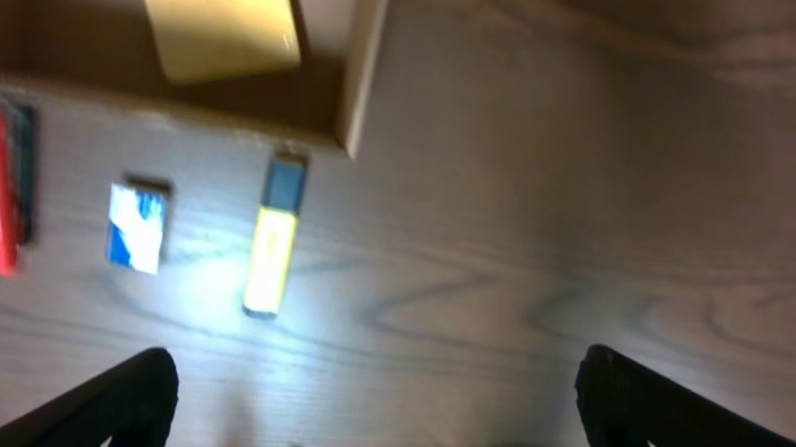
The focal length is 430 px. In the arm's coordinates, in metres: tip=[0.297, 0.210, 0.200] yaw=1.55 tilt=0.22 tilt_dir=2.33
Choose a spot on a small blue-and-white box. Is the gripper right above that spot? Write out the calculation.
Small blue-and-white box: pixel (138, 206)
Spot straight below the gripper: (325, 193)
Gap right in the image ≈ -0.118 m
Gap up in the image ≈ -0.001 m
Image right, in the arm's axes = (cos(yaw), sin(yaw)) = (cos(1.55), sin(1.55)) = (0.021, 1.000)
Image up, in the arm's axes = (-sin(yaw), cos(yaw)) = (-1.000, 0.021)
Move = gap right * image right + gap up * image up = -0.118 * (0.021, 1.000) + (-0.001) * (-1.000, 0.021) = (-0.001, -0.118) m
New position = tip + move = (0.297, 0.210) + (-0.001, -0.118) = (0.296, 0.092) m
Length of the move = sqrt((-0.001)^2 + (-0.118)^2) = 0.118 m
Lined up (within 0.02 m)? 0.118 >= 0.02, so no
